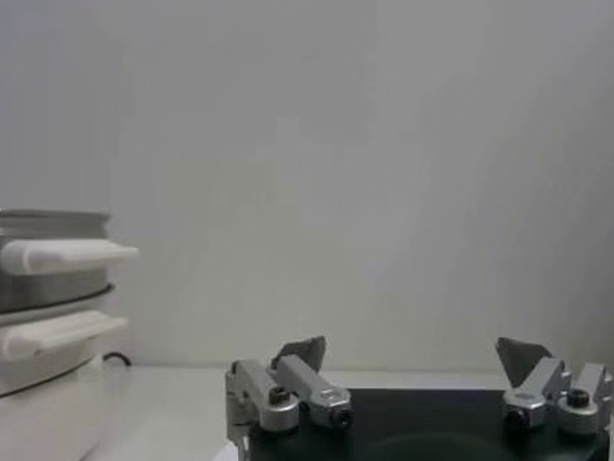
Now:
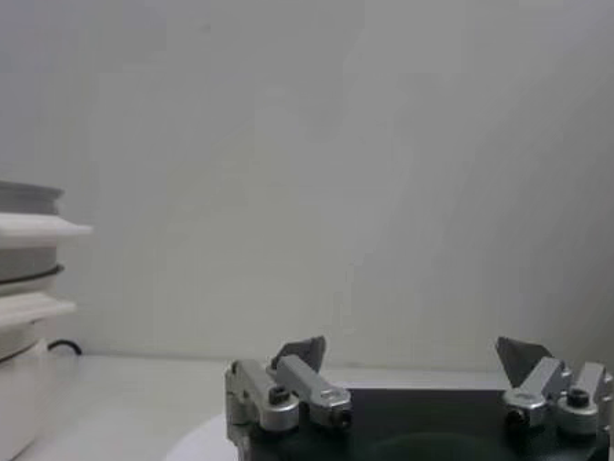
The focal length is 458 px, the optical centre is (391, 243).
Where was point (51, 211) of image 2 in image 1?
[101, 235]
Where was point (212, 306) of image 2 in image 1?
[249, 316]
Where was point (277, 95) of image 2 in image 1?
[302, 112]
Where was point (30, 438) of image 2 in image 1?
[92, 444]
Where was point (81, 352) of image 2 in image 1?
[130, 363]
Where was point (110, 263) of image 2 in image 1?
[153, 278]
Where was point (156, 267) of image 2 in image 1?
[195, 281]
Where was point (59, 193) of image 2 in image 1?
[107, 217]
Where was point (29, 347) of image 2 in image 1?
[88, 360]
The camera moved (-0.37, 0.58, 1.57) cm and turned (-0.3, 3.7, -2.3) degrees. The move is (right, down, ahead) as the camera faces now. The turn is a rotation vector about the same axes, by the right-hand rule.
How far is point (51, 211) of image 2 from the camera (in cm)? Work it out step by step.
Match in image 1: (101, 235)
Lens distortion: small
Corrected for the turn = (101, 235) rotated by (0.3, -3.7, 2.3) degrees = (58, 219)
Disparity in y = 219 - 211 = 8 px, too small to triangulate
Estimated depth ≈ 36.5 cm
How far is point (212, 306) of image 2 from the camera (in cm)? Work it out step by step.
Match in image 1: (249, 316)
Lens distortion: small
Corrected for the turn = (249, 316) rotated by (0.3, -3.7, 2.3) degrees = (213, 309)
Disparity in y = 309 - 306 = 3 px, too small to triangulate
Estimated depth ≈ 63.3 cm
